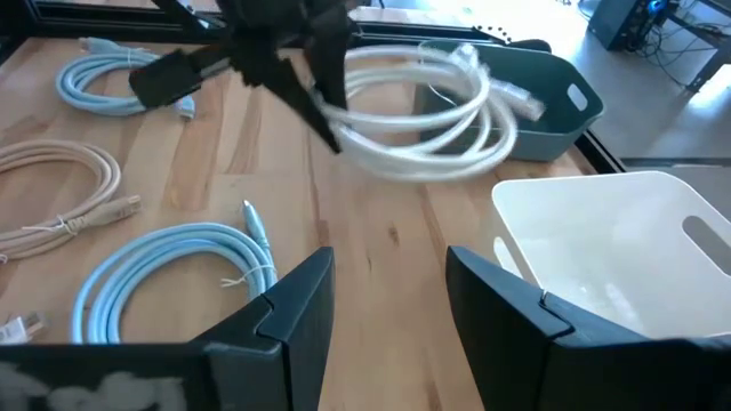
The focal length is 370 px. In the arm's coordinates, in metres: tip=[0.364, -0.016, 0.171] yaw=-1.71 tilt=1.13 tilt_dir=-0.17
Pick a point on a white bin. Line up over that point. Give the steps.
White bin: pixel (592, 239)
Where the gripper would land: below the picture
Error right in the picture ≈ 0.232 m
Error up in the picture ≈ 0.174 m
Picture right, in the arm's axes = (cos(yaw), sin(yaw)) = (cos(-1.71), sin(-1.71)) = (-0.139, -0.990)
Picture up, in the arm's axes = (-sin(yaw), cos(yaw)) = (0.990, -0.139)
Move = error right × picture right + error up × picture up = 0.232 × (-0.139, -0.990) + 0.174 × (0.990, -0.139) = (0.140, -0.254) m
Goal = tip + move = (0.364, -0.016) + (0.140, -0.254) = (0.504, -0.270) m
Length of the move = √(0.140² + (-0.254)²) = 0.290 m
Lined up before the move (within 0.02 m)? 0.290 ≥ 0.02, so no
